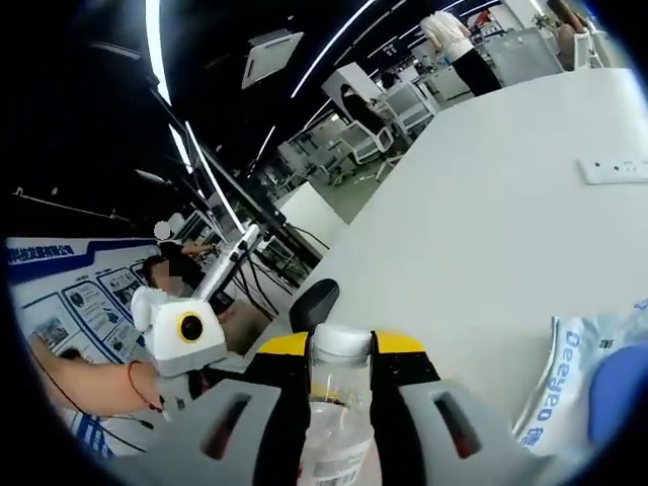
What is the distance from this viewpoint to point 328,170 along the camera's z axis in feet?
14.39

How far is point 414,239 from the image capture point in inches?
11.16

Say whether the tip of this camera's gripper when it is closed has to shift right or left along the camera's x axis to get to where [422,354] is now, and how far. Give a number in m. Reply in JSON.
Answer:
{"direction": "right", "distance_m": 0.027}

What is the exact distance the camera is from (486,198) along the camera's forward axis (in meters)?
0.23

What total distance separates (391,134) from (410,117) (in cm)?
39.6

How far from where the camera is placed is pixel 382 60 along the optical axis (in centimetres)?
241.0

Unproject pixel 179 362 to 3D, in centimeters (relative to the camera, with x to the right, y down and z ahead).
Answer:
(-12.7, 10.2, 11.3)

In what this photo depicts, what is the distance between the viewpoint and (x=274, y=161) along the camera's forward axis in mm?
4845

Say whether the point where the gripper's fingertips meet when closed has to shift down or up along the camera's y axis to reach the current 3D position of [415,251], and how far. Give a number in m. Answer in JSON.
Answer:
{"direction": "up", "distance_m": 0.036}

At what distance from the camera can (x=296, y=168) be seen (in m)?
4.97

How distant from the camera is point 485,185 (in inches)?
9.60

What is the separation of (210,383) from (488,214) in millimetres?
352

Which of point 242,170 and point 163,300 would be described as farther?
point 242,170

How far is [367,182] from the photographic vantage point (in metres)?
3.19

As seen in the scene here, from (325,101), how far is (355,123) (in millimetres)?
2957

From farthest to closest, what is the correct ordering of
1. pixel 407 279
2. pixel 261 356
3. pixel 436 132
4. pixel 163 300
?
1. pixel 436 132
2. pixel 407 279
3. pixel 163 300
4. pixel 261 356

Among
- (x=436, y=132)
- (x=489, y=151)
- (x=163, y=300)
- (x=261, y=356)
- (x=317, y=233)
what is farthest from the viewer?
(x=317, y=233)

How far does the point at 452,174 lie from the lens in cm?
32.7

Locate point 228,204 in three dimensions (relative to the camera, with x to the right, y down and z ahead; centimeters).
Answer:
(-18.2, -5.5, 32.3)

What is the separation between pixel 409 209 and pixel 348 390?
0.956ft

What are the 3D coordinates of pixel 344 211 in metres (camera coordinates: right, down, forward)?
(0.112, -0.353, 2.960)

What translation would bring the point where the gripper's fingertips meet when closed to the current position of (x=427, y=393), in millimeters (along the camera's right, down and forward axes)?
(20, -2, -75)

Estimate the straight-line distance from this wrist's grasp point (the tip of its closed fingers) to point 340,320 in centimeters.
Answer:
14.8

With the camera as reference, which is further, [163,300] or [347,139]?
[347,139]

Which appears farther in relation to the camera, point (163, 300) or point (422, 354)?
point (163, 300)

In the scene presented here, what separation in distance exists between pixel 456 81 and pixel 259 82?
4.05 meters

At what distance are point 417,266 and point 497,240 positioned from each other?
0.10 m
